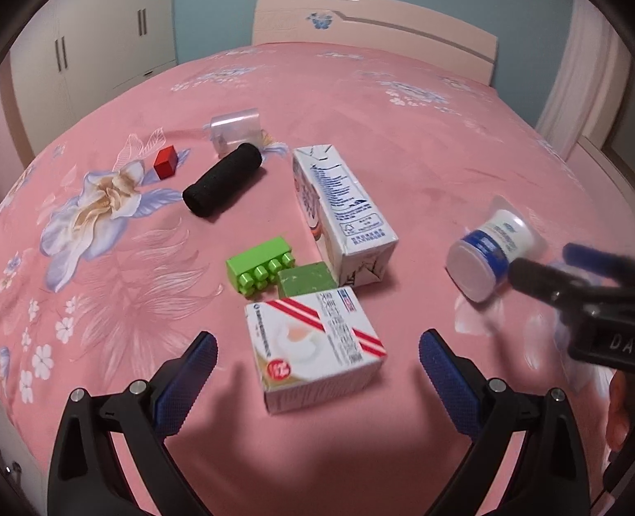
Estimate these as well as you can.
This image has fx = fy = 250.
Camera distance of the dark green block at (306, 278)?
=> 14.3 cm
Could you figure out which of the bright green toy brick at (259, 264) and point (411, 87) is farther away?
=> point (411, 87)
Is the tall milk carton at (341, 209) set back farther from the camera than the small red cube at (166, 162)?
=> no
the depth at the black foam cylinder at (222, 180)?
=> 20.4 cm
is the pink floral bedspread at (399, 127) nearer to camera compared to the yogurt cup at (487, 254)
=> no
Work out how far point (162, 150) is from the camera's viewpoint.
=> 24.2 cm
